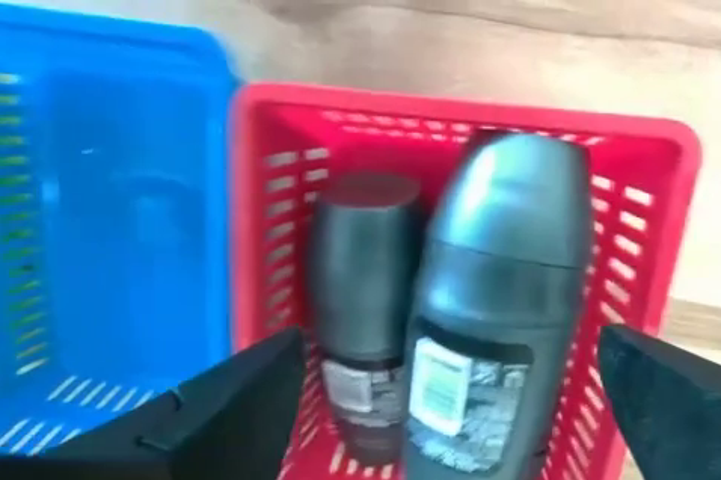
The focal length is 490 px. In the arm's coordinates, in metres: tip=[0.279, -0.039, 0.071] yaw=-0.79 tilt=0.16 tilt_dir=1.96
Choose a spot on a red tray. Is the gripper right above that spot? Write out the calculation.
Red tray: pixel (317, 133)
Going straight down, the gripper lands at: (467, 330)
Gap right in the picture ≈ -0.050 m
Gap up in the picture ≈ 0.045 m
Picture right, in the arm's axes = (cos(yaw), sin(yaw)) = (cos(-0.79), sin(-0.79)) = (0.704, -0.710)
Picture up, in the arm's axes = (-sin(yaw), cos(yaw)) = (0.710, 0.704)
Move = gap right × picture right + gap up × picture up = -0.050 × (0.704, -0.710) + 0.045 × (0.710, 0.704) = (-0.003, 0.067) m
Goal = tip + move = (0.279, -0.039) + (-0.003, 0.067) = (0.276, 0.028) m
Length of the move = √((-0.003)² + 0.067²) = 0.067 m
Lined up (within 0.02 m)? 0.067 ≥ 0.02, so no
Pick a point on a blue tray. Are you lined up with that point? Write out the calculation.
Blue tray: pixel (82, 98)
Going straight down, the gripper lands at: (467, 330)
Gap right in the picture ≈ -0.145 m
Gap up in the picture ≈ 0.057 m
Picture right, in the arm's axes = (cos(yaw), sin(yaw)) = (cos(-0.79), sin(-0.79)) = (0.704, -0.710)
Picture up, in the arm's axes = (-sin(yaw), cos(yaw)) = (0.710, 0.704)
Move = gap right × picture right + gap up × picture up = -0.145 × (0.704, -0.710) + 0.057 × (0.710, 0.704) = (-0.062, 0.143) m
Goal = tip + move = (0.279, -0.039) + (-0.062, 0.143) = (0.217, 0.104) m
Length of the move = √((-0.062)² + 0.143²) = 0.156 m
Lined up (within 0.02 m)? 0.156 ≥ 0.02, so no
